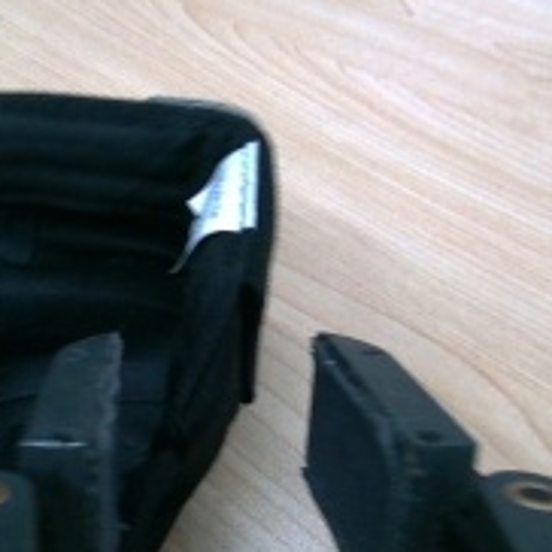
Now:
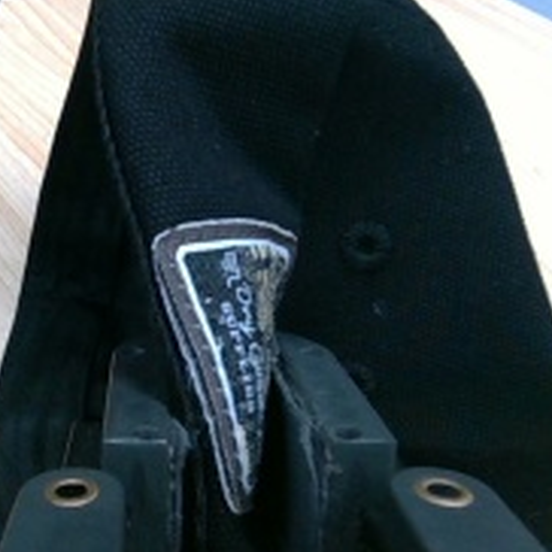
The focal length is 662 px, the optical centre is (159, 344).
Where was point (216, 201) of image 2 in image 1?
moved
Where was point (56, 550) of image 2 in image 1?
on the gripper
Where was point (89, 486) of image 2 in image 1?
on the gripper
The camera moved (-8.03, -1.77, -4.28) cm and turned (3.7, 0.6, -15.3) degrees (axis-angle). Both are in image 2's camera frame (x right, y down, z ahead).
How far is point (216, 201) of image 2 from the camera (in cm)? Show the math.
Same point in image 1: it moved, so can't triangulate
Depth ~ 9.5 cm
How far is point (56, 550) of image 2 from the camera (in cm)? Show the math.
Same point in image 1: it moves with the camera, so can't triangulate
Depth ~ 6.3 cm
